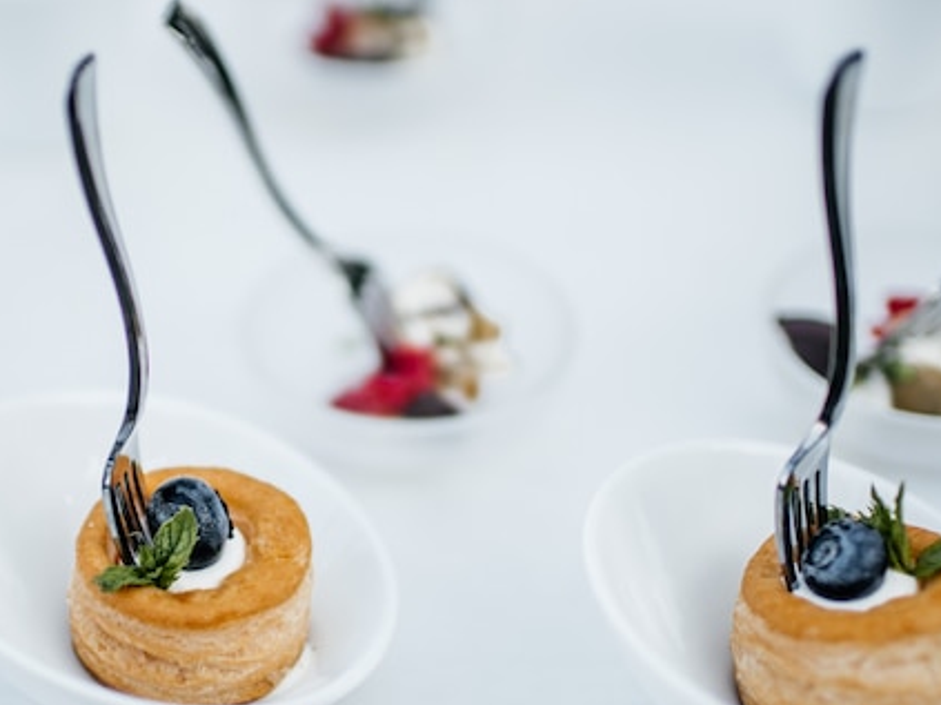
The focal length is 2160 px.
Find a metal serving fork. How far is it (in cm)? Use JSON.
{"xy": [819, 439], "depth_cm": 42.6}
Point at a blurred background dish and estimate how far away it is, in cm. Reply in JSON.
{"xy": [341, 350], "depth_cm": 53.4}
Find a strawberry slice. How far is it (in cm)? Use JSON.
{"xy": [392, 385], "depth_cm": 51.0}
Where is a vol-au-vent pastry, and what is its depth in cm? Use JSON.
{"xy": [203, 601], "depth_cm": 41.4}
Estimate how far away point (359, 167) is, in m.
0.602
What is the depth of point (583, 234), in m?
0.578
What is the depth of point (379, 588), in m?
0.437
